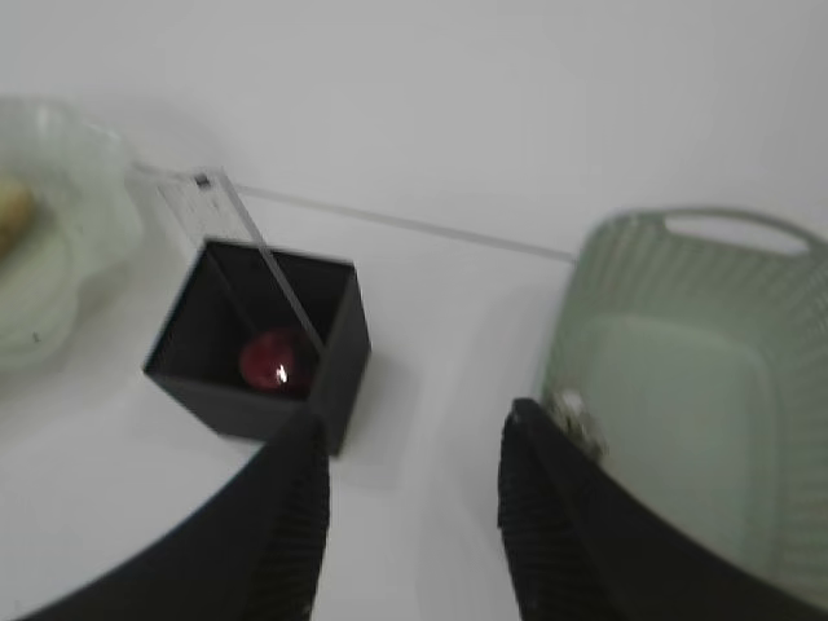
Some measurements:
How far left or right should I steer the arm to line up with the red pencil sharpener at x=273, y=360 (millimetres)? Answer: left by 70 millimetres
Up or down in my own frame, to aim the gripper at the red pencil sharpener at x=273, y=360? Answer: down
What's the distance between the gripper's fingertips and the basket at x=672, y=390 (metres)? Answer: 0.290 metres
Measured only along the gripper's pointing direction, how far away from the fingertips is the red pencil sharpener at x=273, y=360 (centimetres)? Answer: 19.4 centimetres
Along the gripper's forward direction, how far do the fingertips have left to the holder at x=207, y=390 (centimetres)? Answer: 12.6 centimetres
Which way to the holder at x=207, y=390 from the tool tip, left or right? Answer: left
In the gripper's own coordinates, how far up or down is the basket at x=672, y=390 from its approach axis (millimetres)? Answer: down by 134 millimetres
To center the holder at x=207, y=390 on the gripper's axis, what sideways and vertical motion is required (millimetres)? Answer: left by 82 millimetres, then down by 76 millimetres
